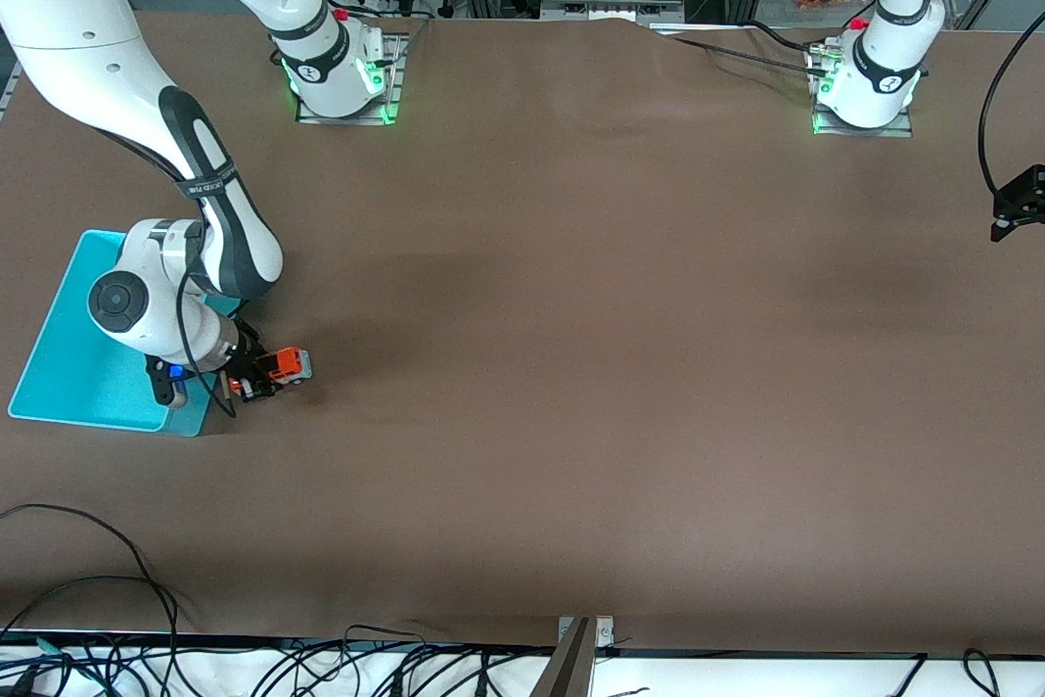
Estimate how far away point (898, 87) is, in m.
1.17
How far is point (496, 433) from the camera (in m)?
1.05
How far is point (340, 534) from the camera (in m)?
1.00
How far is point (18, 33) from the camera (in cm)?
61.0
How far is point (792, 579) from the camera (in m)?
0.98
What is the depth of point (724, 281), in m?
1.14
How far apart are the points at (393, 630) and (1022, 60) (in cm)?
158.4
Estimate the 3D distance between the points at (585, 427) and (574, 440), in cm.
2.8
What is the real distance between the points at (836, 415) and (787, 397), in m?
0.08
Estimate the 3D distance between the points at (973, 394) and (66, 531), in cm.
149.4
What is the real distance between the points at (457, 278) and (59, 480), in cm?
71.8
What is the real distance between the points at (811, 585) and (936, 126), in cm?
90.5
